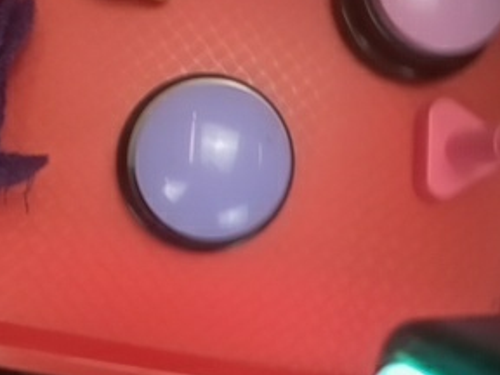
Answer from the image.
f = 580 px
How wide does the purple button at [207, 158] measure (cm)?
About 7.7 centimeters
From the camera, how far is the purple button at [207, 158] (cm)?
About 25.8 centimeters
